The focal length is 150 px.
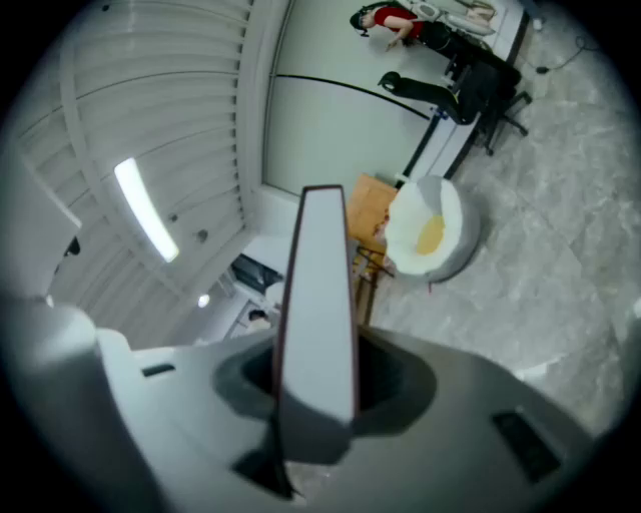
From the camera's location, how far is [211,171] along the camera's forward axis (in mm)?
1756

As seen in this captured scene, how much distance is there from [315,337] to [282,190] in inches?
98.73

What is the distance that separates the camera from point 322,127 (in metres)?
1.51

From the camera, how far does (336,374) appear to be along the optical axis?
0.06 metres

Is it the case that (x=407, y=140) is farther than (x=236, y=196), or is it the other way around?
(x=236, y=196)

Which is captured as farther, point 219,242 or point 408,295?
point 219,242

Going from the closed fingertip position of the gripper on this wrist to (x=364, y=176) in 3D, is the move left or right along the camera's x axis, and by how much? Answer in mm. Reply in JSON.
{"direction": "right", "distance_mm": 454}

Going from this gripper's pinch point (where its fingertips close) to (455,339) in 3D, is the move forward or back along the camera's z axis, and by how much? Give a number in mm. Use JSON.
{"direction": "forward", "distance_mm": 525}

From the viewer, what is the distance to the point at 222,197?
7.338ft

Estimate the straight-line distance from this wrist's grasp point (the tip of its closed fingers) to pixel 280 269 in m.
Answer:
3.48

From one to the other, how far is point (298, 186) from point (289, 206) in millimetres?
329

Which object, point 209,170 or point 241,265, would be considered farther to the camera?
point 241,265

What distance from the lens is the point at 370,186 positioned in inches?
65.05

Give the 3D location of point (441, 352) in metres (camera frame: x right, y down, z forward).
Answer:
(0.061, 0.053, 0.059)

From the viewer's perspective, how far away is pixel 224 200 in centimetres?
233.0

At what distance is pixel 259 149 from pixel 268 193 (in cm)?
66.8

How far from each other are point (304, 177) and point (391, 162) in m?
1.16

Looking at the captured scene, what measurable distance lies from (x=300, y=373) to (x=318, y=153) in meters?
2.13

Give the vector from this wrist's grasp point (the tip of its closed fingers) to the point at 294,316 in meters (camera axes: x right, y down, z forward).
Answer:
(-0.009, -0.017, -0.028)

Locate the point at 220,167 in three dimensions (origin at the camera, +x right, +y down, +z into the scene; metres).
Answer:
(-1.581, -1.262, 1.889)

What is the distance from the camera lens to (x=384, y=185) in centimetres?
158.8

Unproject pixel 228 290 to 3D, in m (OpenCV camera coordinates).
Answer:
(-3.932, 1.619, 5.551)

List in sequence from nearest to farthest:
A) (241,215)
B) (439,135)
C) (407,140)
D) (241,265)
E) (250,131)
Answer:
(439,135), (407,140), (250,131), (241,215), (241,265)

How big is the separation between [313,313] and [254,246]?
3.42m

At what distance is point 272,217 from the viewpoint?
8.060 feet

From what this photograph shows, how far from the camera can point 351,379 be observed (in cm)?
6.0

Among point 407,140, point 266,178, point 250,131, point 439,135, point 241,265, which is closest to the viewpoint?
point 439,135
